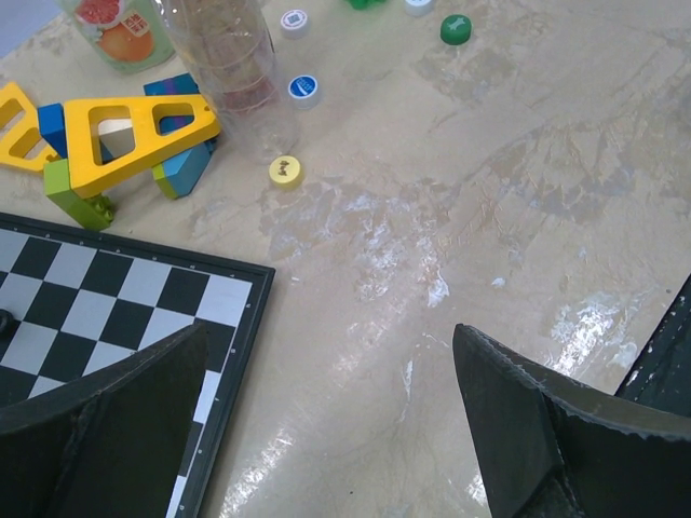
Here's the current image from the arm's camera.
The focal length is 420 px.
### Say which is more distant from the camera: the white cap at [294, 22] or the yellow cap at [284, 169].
The white cap.

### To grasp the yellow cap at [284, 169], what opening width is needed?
0.028 meters.

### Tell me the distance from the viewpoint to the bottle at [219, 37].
0.258 meters.

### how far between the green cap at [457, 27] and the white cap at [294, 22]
0.168 meters.

